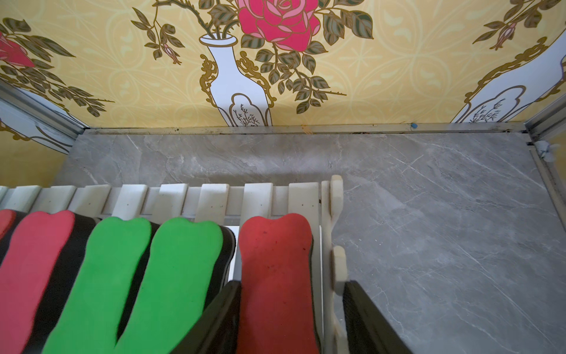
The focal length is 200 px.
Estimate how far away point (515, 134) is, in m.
0.429
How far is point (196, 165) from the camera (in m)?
0.485
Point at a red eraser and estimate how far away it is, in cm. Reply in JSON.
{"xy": [275, 276], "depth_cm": 8.9}
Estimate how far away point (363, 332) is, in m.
0.072
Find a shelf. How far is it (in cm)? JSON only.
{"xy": [211, 199], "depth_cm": 13.7}
